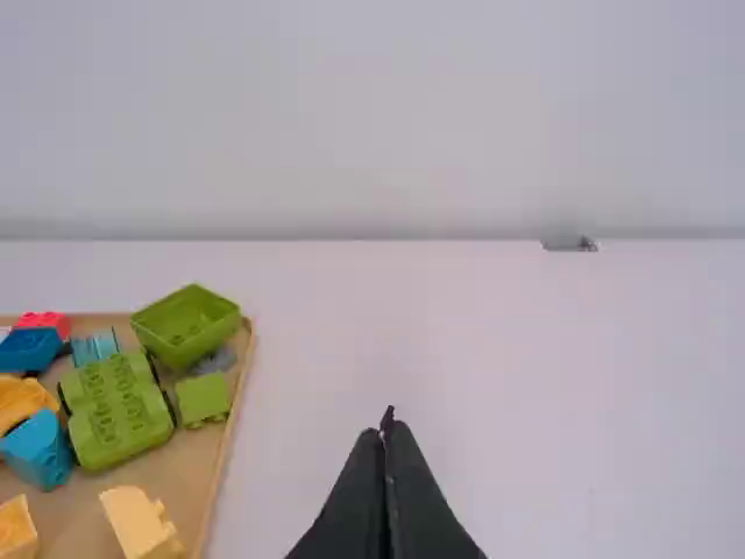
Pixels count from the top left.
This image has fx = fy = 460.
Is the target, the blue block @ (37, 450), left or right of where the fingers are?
Left.

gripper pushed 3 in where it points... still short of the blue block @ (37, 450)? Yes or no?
Yes.

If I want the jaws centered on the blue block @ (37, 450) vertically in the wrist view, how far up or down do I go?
5.2 in down.

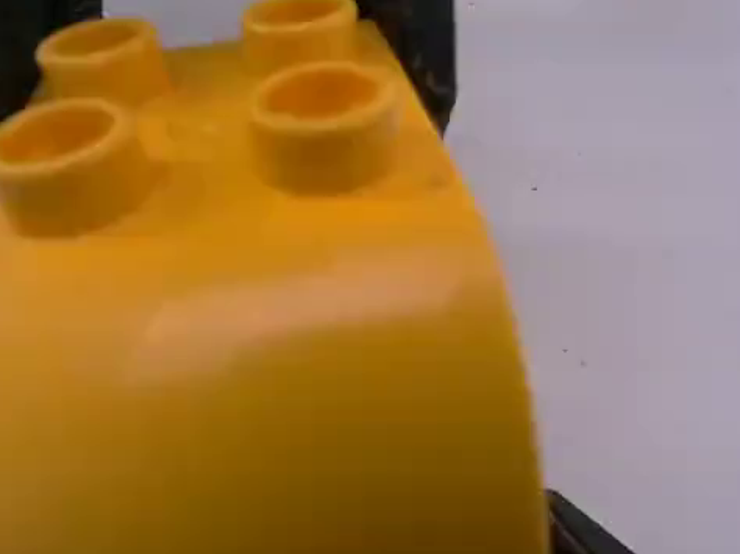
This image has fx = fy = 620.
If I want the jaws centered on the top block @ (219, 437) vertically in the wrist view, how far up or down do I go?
1.9 in up.

